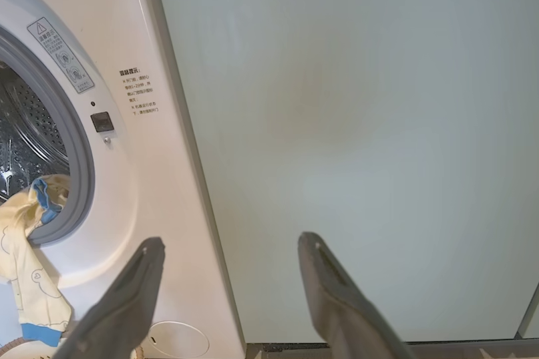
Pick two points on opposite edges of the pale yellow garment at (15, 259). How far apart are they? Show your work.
Real size: about 20.8 cm
Edges: (1, 205), (33, 323)
Apparent size = sqrt((33 - 1)^2 + (323 - 205)^2) = 122 px
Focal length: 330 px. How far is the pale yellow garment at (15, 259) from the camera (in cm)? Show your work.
Depth = focal length * real size / apparent size = 330 * 20.8 / 122 = 56.3 cm
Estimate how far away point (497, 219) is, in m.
0.37
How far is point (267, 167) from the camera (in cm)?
37.3
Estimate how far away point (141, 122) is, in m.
0.36
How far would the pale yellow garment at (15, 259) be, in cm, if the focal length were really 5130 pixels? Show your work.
Depth = focal length * real size / apparent size = 5130 * 20.8 / 122 = 874.6 cm
